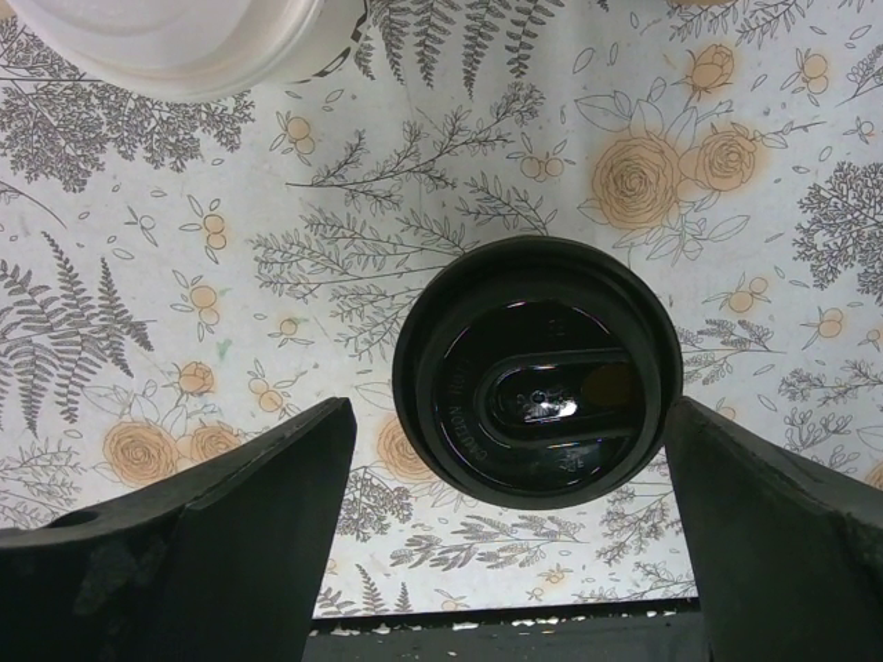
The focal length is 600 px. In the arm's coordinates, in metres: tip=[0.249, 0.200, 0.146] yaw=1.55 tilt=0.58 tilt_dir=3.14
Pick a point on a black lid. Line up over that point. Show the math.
Black lid: at (540, 371)
Spot straight below the gripper: (508, 389)
Offset right in the picture ~ 0.009 m
Offset up in the picture ~ 0.005 m
Picture right, in the arm's axes = (cos(yaw), sin(yaw)) = (cos(1.55), sin(1.55)) = (0.021, 1.000)
Picture up, in the arm's axes = (-sin(yaw), cos(yaw)) = (-1.000, 0.021)
Move = offset right * picture right + offset up * picture up = 0.009 * (0.021, 1.000) + 0.005 * (-1.000, 0.021) = (-0.005, 0.009) m
New position = tip + move = (0.249, 0.200) + (-0.005, 0.009) = (0.244, 0.209) m
Length of the move = sqrt((-0.005)**2 + 0.009**2) = 0.010 m
Lined up already (within 0.02 m)? 0.010 < 0.02, so yes
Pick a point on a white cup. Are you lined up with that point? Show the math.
White cup: at (189, 51)
Spot straight below the gripper: (508, 389)
Offset right in the picture ~ -0.079 m
Offset up in the picture ~ 0.087 m
Picture right, in the arm's axes = (cos(yaw), sin(yaw)) = (cos(1.55), sin(1.55)) = (0.021, 1.000)
Picture up, in the arm's axes = (-sin(yaw), cos(yaw)) = (-1.000, 0.021)
Move = offset right * picture right + offset up * picture up = -0.079 * (0.021, 1.000) + 0.087 * (-1.000, 0.021) = (-0.089, -0.077) m
New position = tip + move = (0.249, 0.200) + (-0.089, -0.077) = (0.160, 0.123) m
Length of the move = sqrt((-0.089)**2 + (-0.077)**2) = 0.118 m
Lined up (within 0.02 m)? 0.118 >= 0.02, so no
